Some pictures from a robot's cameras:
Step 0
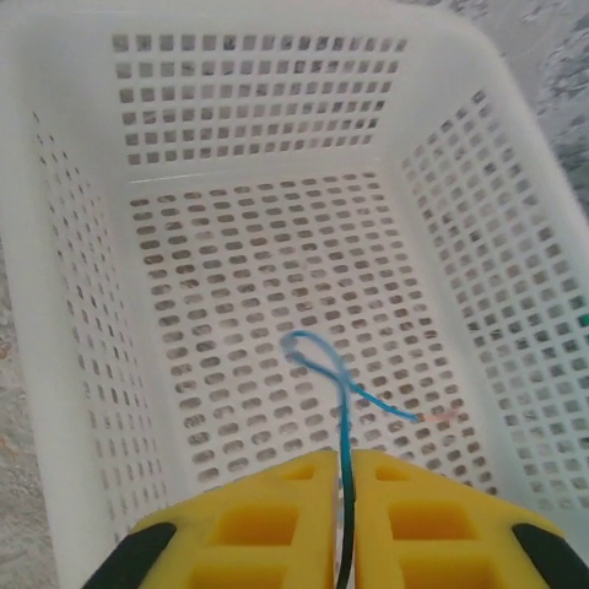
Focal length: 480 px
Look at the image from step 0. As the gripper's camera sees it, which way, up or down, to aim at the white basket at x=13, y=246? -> Shift up, then it points at the white basket at x=13, y=246.
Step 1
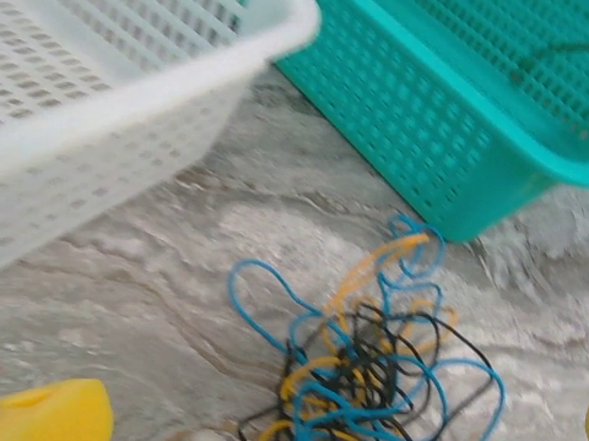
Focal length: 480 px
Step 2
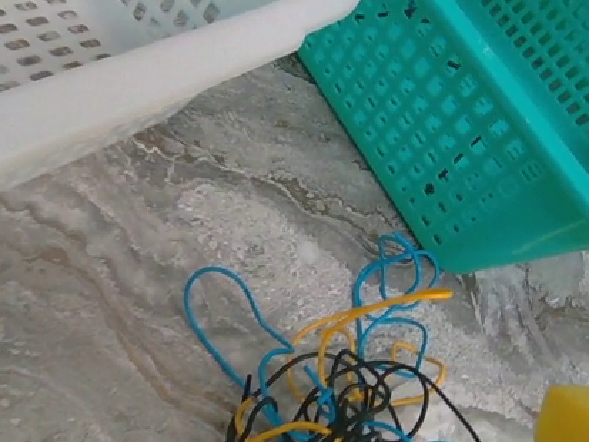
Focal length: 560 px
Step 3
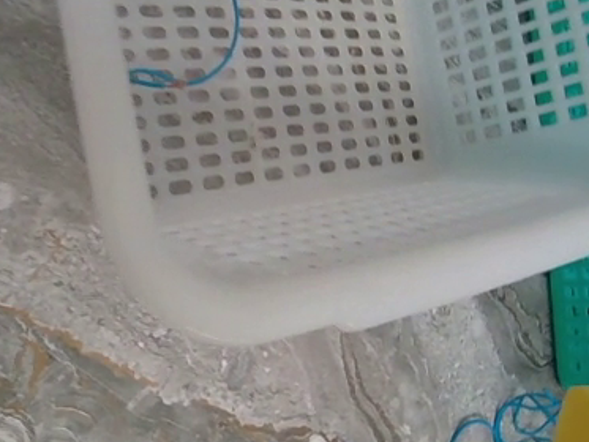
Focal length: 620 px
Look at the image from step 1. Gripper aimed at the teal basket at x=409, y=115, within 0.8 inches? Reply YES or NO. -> NO
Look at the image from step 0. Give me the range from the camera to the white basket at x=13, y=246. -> Depth: 6 inches.
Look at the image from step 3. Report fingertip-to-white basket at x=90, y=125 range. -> approx 3 inches
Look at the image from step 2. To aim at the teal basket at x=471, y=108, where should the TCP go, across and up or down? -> That's 3 inches right and 0 inches up.
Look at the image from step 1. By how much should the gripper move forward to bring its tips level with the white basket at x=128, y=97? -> Roughly 3 inches ahead of the tips.
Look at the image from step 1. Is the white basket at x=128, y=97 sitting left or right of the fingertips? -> That's left.
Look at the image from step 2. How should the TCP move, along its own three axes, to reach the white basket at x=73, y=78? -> The fingertips need to go 2 inches left, 2 inches up and 2 inches forward.
